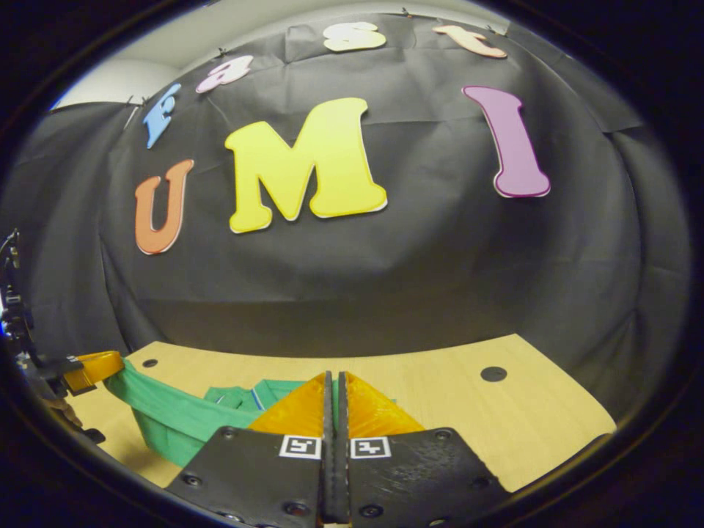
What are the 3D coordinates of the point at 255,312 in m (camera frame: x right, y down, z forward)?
(-0.218, 0.125, 0.492)

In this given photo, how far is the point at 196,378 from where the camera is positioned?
41.1 cm

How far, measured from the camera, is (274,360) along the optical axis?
1.710 ft

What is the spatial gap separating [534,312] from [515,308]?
6.3 cm

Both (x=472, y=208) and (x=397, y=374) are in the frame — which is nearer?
(x=472, y=208)

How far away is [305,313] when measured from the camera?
48.1 cm

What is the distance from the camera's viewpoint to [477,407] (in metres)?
0.28

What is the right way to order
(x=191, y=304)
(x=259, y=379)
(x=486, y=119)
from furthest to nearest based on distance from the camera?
(x=191, y=304) → (x=259, y=379) → (x=486, y=119)

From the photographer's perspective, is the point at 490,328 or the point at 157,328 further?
the point at 157,328

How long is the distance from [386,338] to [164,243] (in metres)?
0.65

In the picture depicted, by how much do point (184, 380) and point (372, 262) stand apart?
21.38 inches

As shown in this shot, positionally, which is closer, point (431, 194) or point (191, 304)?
point (431, 194)

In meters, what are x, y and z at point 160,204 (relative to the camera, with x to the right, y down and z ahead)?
(-0.562, -0.207, 0.506)

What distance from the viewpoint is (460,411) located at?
28.2 centimetres

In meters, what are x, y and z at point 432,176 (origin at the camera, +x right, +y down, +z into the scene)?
(0.151, -0.185, 0.394)

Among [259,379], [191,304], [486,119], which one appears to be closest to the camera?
[486,119]

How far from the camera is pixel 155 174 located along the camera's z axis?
50.9 centimetres

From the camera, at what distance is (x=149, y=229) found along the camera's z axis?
1.689 feet

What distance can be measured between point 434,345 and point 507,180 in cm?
43.2

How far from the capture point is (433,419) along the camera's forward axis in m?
0.28

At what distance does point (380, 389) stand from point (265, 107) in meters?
0.79

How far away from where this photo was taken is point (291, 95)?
43.7cm

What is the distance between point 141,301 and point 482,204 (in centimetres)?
98.6
